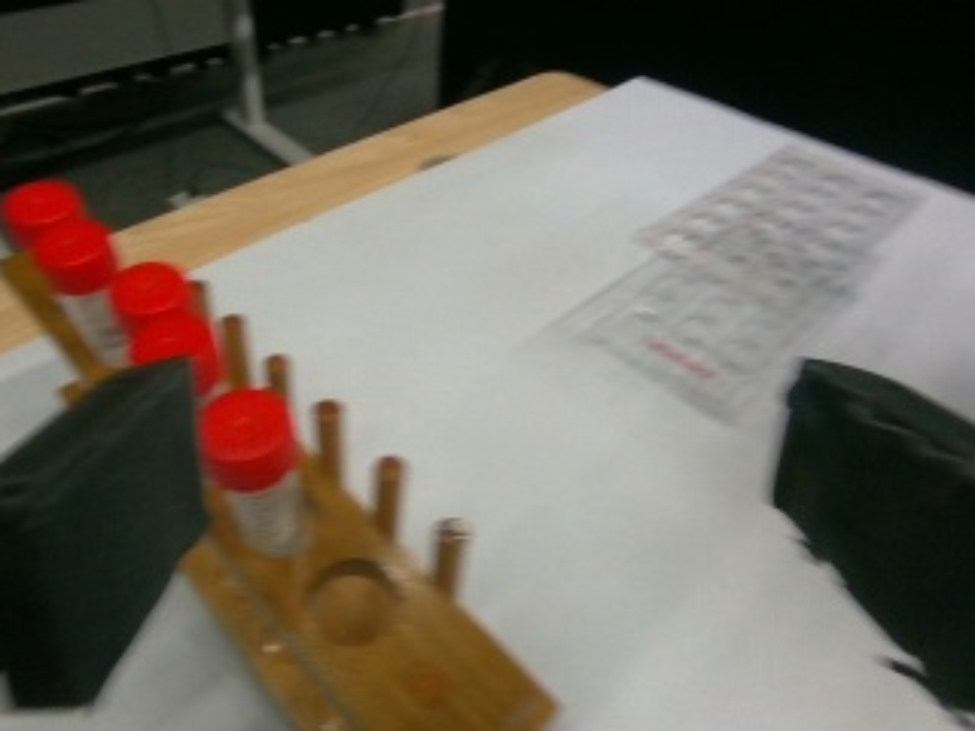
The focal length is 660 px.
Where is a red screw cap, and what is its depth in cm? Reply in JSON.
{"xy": [74, 257], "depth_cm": 17.6}
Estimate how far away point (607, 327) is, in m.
0.37
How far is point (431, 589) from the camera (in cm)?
16.2
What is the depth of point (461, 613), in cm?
15.8
